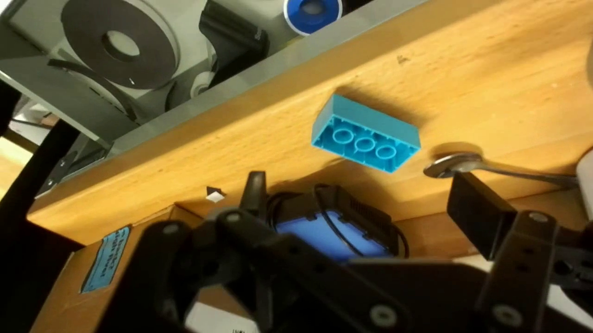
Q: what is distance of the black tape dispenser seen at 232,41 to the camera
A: Somewhere near 32.7 centimeters.
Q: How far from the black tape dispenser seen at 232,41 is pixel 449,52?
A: It comes to 20.4 centimeters.
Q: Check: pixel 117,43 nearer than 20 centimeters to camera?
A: no
